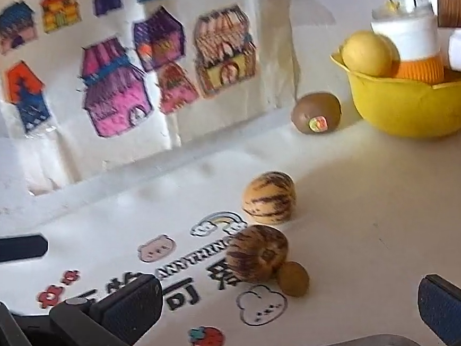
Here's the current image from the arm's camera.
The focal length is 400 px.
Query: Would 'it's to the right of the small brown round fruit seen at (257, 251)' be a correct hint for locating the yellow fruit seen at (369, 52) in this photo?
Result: yes
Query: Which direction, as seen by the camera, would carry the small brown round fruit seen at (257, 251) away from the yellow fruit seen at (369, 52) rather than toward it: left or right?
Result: left
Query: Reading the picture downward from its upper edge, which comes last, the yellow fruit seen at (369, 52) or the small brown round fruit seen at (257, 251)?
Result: the small brown round fruit
